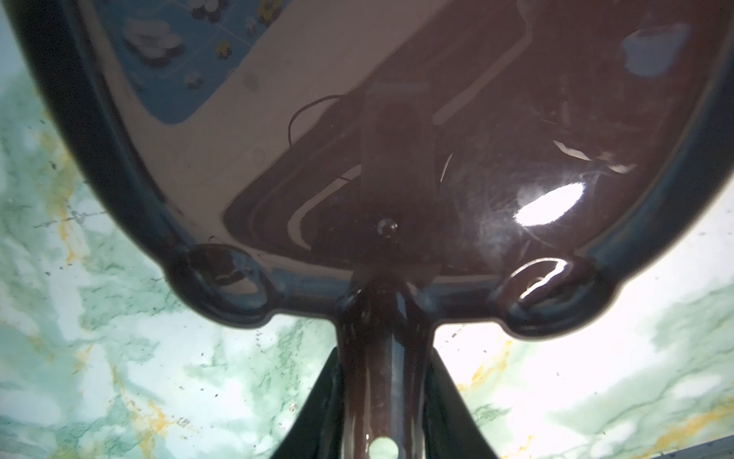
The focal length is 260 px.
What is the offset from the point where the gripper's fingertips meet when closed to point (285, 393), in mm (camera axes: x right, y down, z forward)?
(-49, 36, 40)

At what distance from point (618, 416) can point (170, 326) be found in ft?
0.710

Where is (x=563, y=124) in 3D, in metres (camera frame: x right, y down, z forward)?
(0.049, -0.023, 0.070)

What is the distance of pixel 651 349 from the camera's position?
0.347ft

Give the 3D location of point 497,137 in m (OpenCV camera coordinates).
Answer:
(0.032, -0.020, 0.072)

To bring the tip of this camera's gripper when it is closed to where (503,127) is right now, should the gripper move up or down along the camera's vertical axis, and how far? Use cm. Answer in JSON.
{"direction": "up", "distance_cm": 7.3}

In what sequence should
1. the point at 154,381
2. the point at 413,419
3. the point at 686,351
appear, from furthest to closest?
the point at 154,381
the point at 686,351
the point at 413,419

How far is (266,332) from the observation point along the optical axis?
0.119 metres

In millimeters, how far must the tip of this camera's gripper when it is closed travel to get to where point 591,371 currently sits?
95

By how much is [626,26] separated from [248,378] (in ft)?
0.624

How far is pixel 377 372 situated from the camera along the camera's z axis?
75 millimetres

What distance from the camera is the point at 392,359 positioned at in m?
0.072

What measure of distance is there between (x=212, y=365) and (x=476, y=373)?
0.427 ft

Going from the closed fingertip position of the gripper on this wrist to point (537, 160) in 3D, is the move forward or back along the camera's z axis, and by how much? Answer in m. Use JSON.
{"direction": "back", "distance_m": 0.020}

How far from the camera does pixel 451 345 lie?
0.371 ft

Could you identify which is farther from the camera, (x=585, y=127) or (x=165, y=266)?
(x=165, y=266)

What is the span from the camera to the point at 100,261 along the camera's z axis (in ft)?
0.364

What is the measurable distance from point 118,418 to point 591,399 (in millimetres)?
259

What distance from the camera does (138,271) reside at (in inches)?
4.39

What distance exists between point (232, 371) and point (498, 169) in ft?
0.496

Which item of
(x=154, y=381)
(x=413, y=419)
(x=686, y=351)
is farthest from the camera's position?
(x=154, y=381)

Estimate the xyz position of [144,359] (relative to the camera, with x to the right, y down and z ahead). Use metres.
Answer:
(-0.123, 0.070, 0.133)

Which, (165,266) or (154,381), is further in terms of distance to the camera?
(154,381)

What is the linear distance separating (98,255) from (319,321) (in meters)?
0.098

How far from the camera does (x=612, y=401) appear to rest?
0.388 ft

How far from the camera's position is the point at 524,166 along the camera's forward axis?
0.075m
